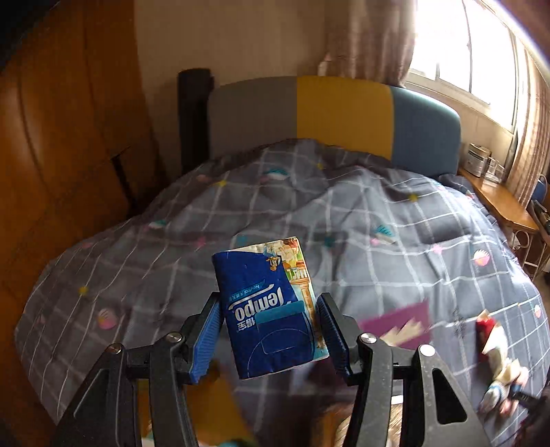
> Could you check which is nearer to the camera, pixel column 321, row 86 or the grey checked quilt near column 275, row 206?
The grey checked quilt near column 275, row 206, I think.
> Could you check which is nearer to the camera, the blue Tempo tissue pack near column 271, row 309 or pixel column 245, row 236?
The blue Tempo tissue pack near column 271, row 309, I think.
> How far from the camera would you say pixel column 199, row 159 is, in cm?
About 91.6 centimetres from the camera.
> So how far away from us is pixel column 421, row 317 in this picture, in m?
About 0.178 metres from the camera.
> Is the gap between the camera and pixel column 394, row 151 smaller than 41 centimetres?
no
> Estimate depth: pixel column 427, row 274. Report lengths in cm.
Maybe 37.7 centimetres.
